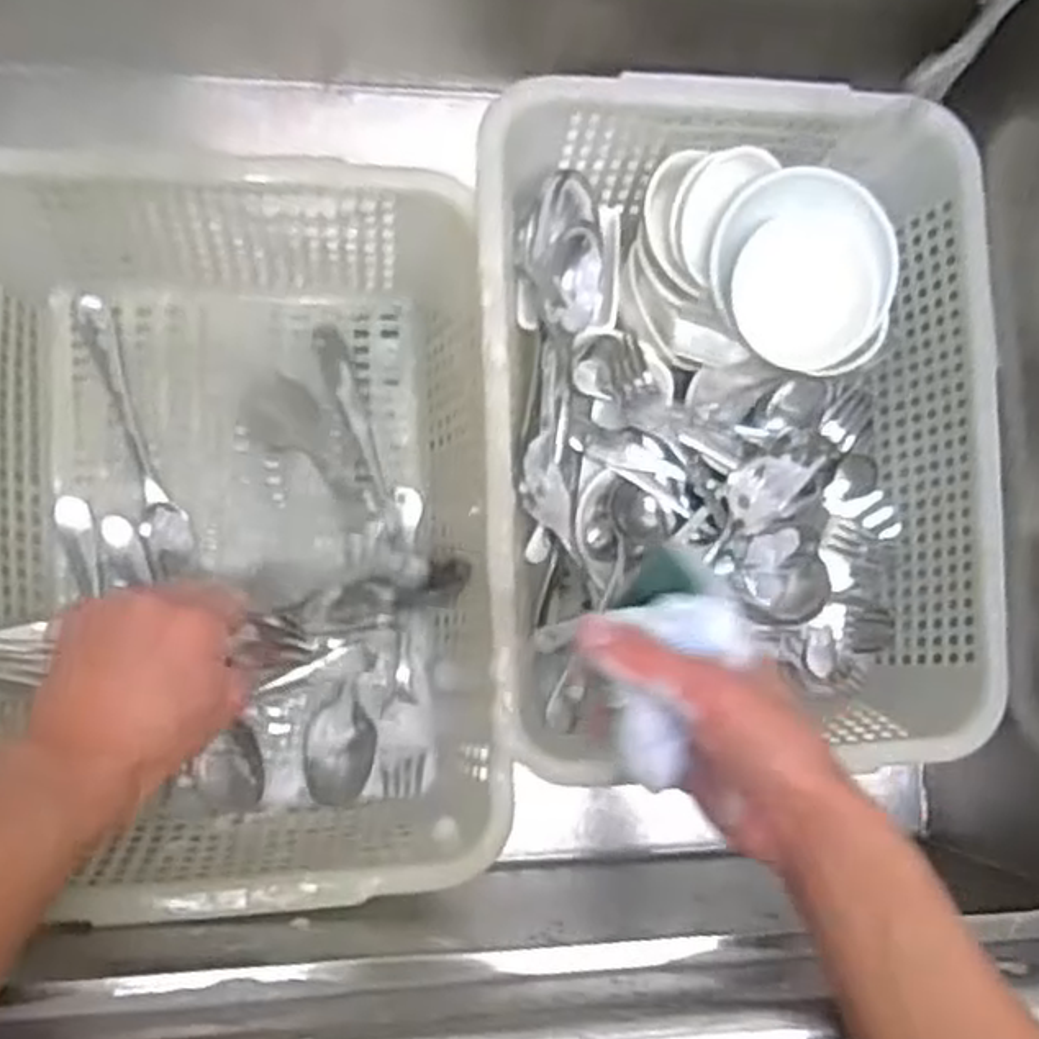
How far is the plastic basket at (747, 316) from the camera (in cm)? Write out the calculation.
Opposite edges: (597, 78), (597, 784)
True size ≈ 42.8 cm
Size in pixels = 784 - 78 = 706 px
Focal length ≈ 1140 px
Distance = focal length × true size / size in pixels = 1140 × 42.8 / 706 = 69.1 cm
